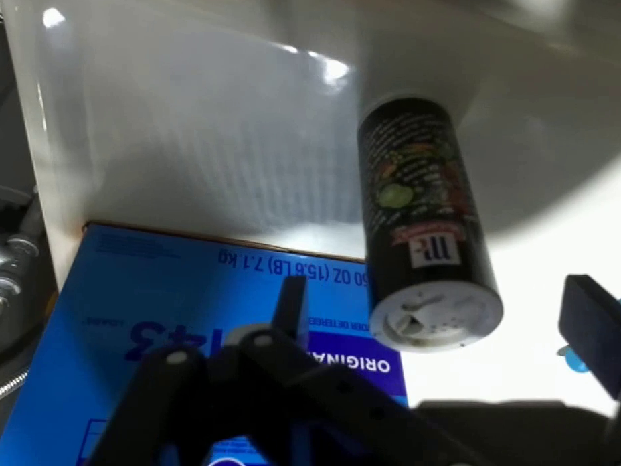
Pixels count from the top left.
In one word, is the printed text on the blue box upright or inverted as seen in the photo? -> inverted
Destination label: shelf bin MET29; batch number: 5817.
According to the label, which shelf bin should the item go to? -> MET29
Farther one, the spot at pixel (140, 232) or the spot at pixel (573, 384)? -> spot at pixel (573, 384)
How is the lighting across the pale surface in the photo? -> It is uneven, with bright glare and dark shadows.
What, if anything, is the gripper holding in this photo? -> nothing
